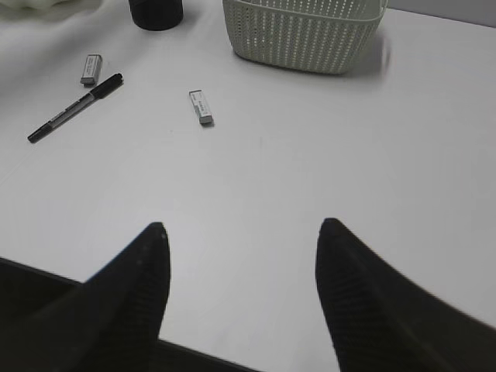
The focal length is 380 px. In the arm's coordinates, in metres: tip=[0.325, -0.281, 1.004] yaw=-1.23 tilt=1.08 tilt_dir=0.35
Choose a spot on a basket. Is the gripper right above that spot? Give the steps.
Basket: at (321, 36)
Going straight down, the gripper lands: below the picture
Gap right in the picture ≈ 0.096 m
Gap up in the picture ≈ 0.360 m
Picture right, in the arm's axes = (cos(yaw), sin(yaw)) = (cos(-1.23), sin(-1.23)) = (0.334, -0.942)
Picture up, in the arm's axes = (-sin(yaw), cos(yaw)) = (0.942, 0.334)
Move = gap right · picture right + gap up · picture up = 0.096 · (0.334, -0.942) + 0.360 · (0.942, 0.334) = (0.371, 0.030) m
Goal = tip + move = (0.325, -0.281) + (0.371, 0.030) = (0.696, -0.251) m
Length of the move = √(0.371² + 0.030²) = 0.372 m
Lined up (within 0.02 m)? 0.372 ≥ 0.02, so no
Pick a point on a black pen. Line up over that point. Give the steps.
Black pen: at (109, 85)
Going straight down, the gripper lands: below the picture
Gap right in the picture ≈ -0.167 m
Gap up in the picture ≈ 0.327 m
Picture right, in the arm's axes = (cos(yaw), sin(yaw)) = (cos(-1.23), sin(-1.23)) = (0.334, -0.942)
Picture up, in the arm's axes = (-sin(yaw), cos(yaw)) = (0.942, 0.334)
Move = gap right · picture right + gap up · picture up = -0.167 · (0.334, -0.942) + 0.327 · (0.942, 0.334) = (0.252, 0.267) m
Goal = tip + move = (0.325, -0.281) + (0.252, 0.267) = (0.577, -0.014) m
Length of the move = √(0.252² + 0.267²) = 0.367 m
Lined up to begin with (within 0.02 m)? 0.367 ≥ 0.02, so no
